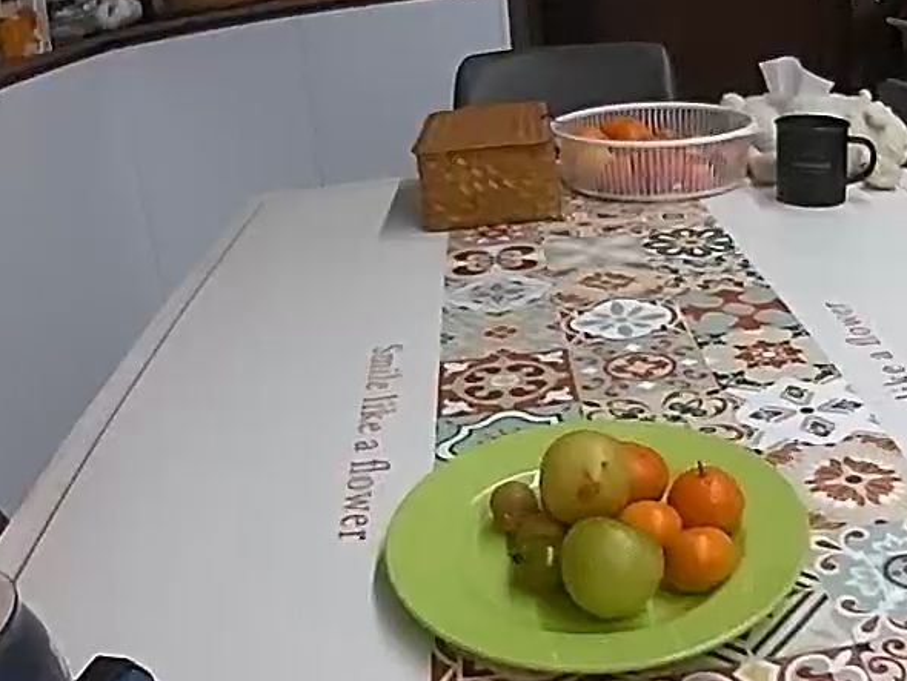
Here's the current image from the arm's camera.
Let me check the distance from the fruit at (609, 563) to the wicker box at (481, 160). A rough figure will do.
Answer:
69 centimetres
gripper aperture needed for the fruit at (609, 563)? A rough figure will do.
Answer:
5 centimetres
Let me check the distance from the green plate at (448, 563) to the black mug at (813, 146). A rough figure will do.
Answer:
74 centimetres
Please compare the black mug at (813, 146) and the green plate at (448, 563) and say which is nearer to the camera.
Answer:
the green plate
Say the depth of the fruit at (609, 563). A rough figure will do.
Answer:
43 centimetres
